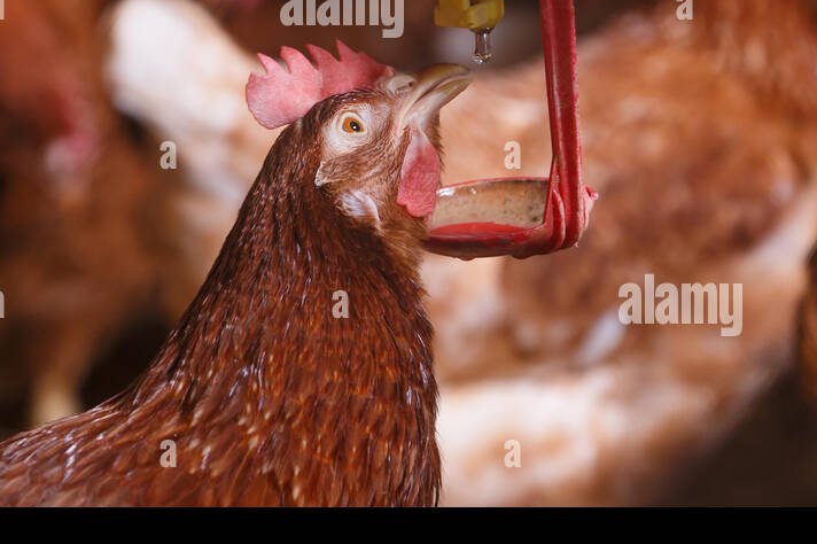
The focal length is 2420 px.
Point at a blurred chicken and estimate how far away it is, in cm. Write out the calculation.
Location: (554, 326)
Opposite edges: (161, 177), (804, 255)
Apparent span = √((804 - 161)² + (255 - 177)²) = 648 px
True span ≈ 33.1 cm
Distance from the camera = focal length × true span / apparent span = 2420 × 33.1 / 648 = 123.6 cm
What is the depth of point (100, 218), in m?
1.397
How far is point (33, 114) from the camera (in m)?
1.375
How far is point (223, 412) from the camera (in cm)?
73.5
